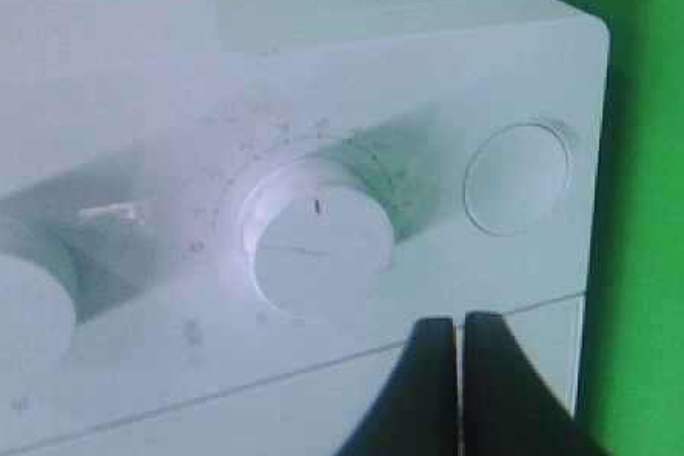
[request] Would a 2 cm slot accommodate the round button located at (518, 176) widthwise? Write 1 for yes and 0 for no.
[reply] 0
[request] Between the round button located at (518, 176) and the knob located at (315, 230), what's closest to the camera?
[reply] The knob is nearer the lens.
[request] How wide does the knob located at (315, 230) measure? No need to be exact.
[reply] Around 3 cm across.
